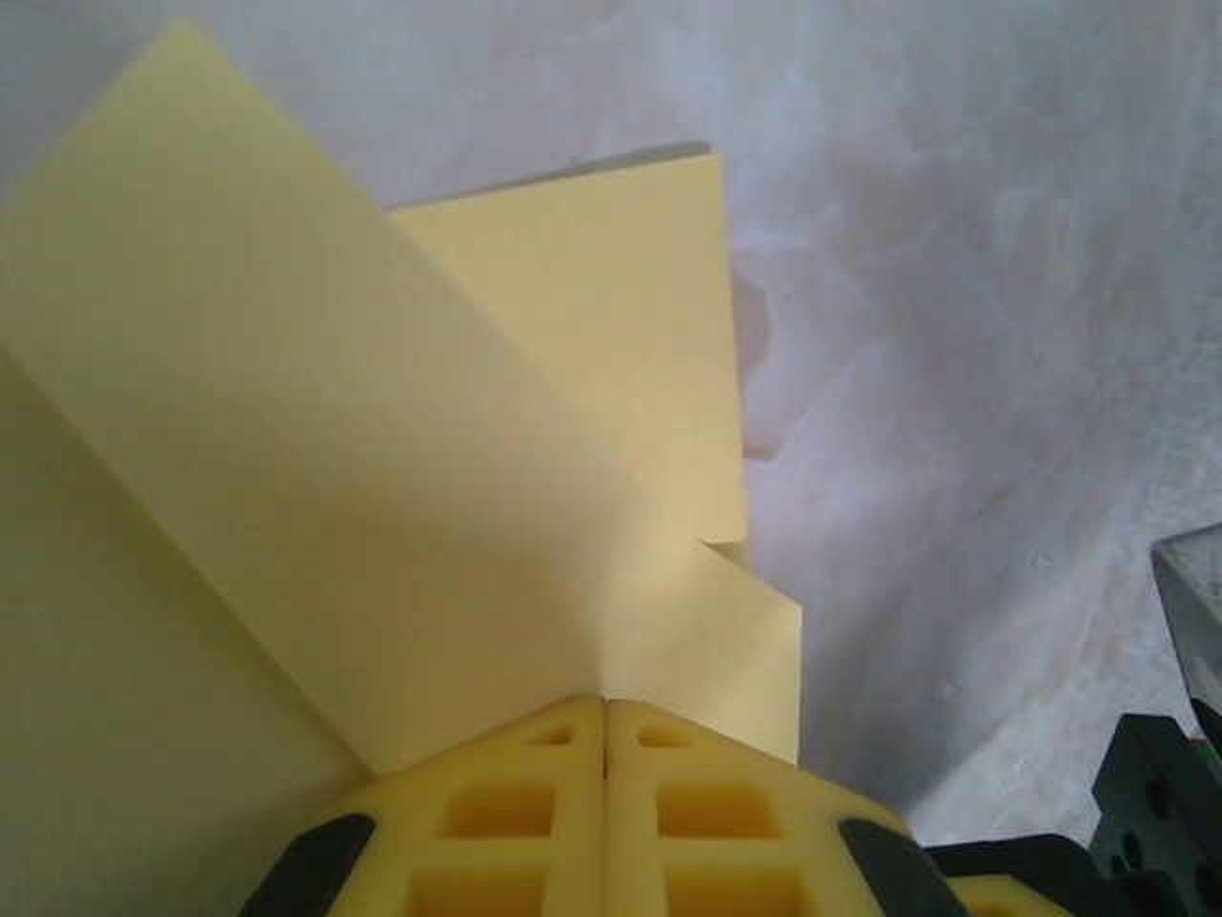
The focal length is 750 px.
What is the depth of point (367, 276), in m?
0.062
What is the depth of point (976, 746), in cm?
19.8
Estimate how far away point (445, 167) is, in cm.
6.6
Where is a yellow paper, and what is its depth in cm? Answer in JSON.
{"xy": [405, 514], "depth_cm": 6.9}
